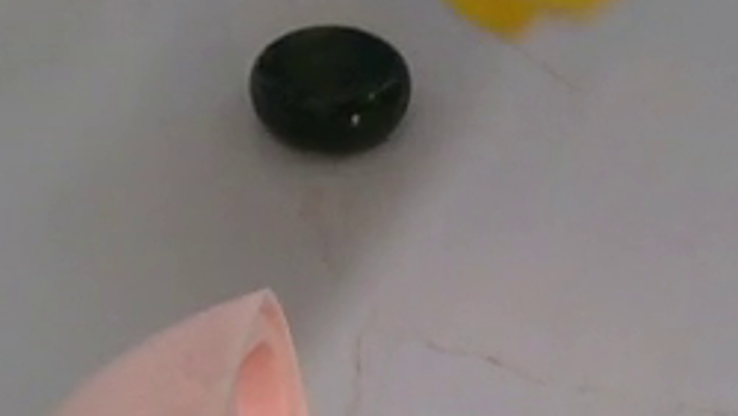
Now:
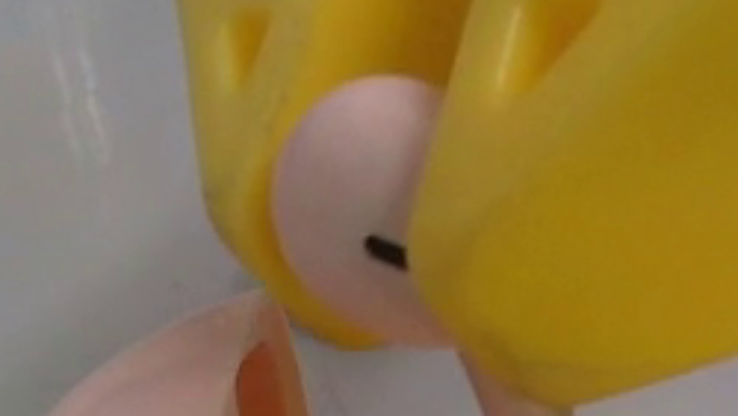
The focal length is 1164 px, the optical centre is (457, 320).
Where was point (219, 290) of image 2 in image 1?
[205, 119]
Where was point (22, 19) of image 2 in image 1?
out of view
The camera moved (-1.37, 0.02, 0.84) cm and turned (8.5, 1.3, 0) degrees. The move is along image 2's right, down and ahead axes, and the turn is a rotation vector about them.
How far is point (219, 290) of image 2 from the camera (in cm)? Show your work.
In image 1: (205, 119)
Lens distortion: small
Without the rotation = (205, 119) rotated by (-8.5, -1.3, 0) degrees = (181, 293)
Parallax in x = 181 − 219 = -38 px
Pixels from centre = 181 − 457 = -276 px
Depth = (focal length × move right − pixels from centre × move ahead) / parallax = (1164 × (-1.37) − (-276) × 0.84) / (-38) = (-1594.68 − (-231.84)) / (-38) = -1362.84 / (-38) = 35.9 cm
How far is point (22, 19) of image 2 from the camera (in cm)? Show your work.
In image 1: out of view, so can't triangulate
Depth ≈ 50.3 cm
